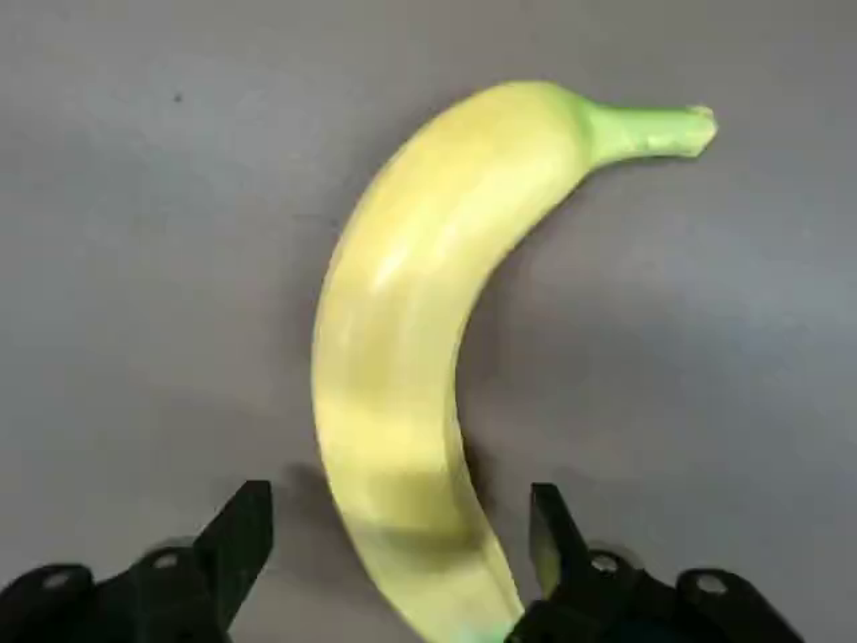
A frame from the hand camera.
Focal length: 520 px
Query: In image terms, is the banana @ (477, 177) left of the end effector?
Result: Nope
